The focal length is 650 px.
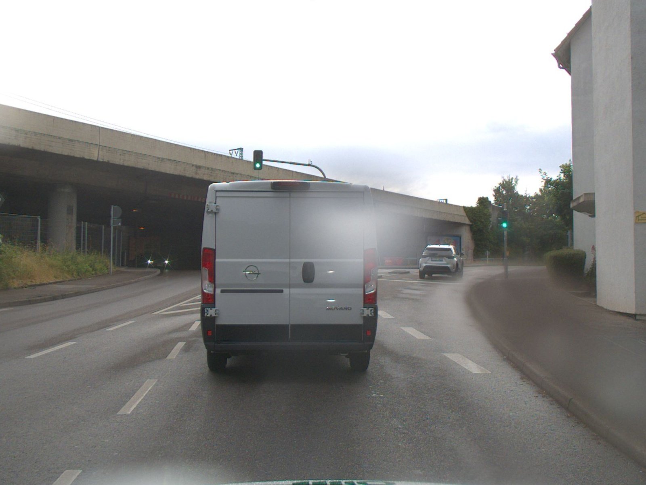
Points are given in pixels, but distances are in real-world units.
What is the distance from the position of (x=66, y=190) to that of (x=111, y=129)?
465cm

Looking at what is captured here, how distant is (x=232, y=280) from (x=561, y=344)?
5147mm

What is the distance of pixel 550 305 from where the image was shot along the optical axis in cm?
1534

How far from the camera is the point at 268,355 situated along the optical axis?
7882 mm

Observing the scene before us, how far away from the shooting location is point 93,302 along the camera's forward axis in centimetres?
1784

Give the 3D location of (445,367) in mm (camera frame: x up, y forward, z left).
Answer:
(-1516, 8327, -1558)

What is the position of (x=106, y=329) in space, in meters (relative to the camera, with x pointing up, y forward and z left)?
(-1.52, 11.93, 3.99)

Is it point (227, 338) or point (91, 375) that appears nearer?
point (227, 338)

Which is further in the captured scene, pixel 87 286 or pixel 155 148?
pixel 155 148

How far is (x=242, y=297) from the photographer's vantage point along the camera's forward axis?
282 inches

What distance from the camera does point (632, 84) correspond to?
42.2 ft

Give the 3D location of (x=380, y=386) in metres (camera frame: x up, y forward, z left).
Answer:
(-1.51, 7.20, -0.63)

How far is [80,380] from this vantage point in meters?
7.43

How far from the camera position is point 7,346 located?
32.5 ft

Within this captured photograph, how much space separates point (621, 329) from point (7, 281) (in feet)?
57.1

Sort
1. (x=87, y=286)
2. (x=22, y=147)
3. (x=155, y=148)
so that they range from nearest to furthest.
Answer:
1. (x=87, y=286)
2. (x=22, y=147)
3. (x=155, y=148)

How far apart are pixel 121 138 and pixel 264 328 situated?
3095 centimetres

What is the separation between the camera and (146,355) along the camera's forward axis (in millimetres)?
9118

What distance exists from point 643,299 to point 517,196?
70.1 m

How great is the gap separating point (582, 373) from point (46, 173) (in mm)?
33015

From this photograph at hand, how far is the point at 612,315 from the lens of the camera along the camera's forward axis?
12.9 metres

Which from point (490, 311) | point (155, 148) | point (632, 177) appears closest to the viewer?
point (632, 177)

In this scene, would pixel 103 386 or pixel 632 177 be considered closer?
pixel 103 386
